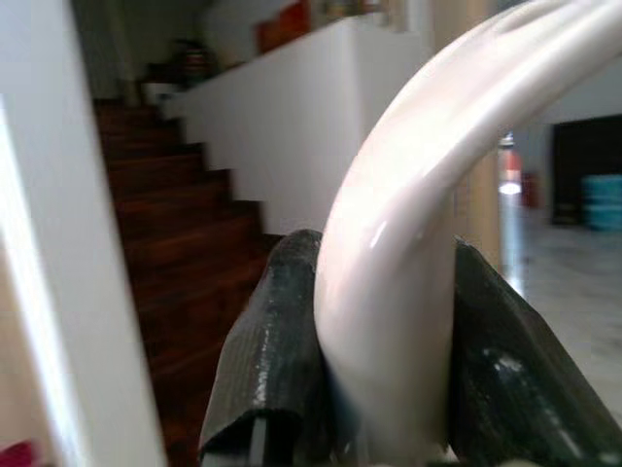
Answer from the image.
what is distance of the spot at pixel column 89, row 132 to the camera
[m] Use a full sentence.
From the lens, the spot at pixel column 89, row 132 is about 0.772 m away.
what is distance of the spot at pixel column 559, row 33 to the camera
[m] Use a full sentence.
From the lens, the spot at pixel column 559, row 33 is about 0.070 m away.
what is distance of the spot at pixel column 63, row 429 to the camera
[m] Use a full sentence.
From the lens, the spot at pixel column 63, row 429 is about 0.872 m away.
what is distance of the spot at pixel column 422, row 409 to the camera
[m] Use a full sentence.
From the lens, the spot at pixel column 422, row 409 is about 0.060 m away.
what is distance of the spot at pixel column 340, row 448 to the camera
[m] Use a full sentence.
From the lens, the spot at pixel column 340, row 448 is about 0.061 m away.
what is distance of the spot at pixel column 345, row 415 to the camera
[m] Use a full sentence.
From the lens, the spot at pixel column 345, row 415 is about 0.060 m away.
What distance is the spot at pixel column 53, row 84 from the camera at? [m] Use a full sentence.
The spot at pixel column 53, row 84 has a depth from the camera of 0.742 m.
